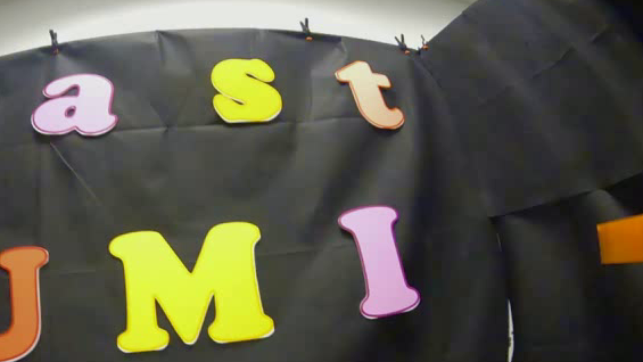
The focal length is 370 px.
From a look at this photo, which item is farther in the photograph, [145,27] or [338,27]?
[338,27]

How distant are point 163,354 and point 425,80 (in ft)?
4.203

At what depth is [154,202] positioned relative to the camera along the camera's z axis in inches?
28.91

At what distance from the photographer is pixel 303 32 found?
1.202 m

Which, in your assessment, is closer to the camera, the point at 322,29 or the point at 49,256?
the point at 49,256

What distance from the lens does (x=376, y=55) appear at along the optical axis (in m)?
1.270

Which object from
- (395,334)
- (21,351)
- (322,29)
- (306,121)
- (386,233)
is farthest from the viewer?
(322,29)

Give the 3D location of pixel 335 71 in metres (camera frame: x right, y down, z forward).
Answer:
(0.073, -0.400, 1.142)

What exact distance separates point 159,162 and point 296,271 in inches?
16.58

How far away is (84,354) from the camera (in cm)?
52.2

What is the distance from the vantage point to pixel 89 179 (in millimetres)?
694

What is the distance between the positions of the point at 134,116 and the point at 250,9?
688 mm

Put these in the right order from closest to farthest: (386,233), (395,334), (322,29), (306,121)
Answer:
(395,334) < (386,233) < (306,121) < (322,29)

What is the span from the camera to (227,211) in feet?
2.614

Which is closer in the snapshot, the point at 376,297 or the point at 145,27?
the point at 376,297

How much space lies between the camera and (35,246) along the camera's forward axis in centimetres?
57.5

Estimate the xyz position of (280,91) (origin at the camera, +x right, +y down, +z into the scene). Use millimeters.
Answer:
(-97, -291, 1026)

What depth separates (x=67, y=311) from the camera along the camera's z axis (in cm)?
54.7

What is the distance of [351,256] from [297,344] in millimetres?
256

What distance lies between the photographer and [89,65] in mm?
822

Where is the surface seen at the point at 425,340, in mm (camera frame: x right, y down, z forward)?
(288, 408, 807)

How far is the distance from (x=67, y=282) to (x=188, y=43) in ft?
2.717

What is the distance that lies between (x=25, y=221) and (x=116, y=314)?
1.055 ft
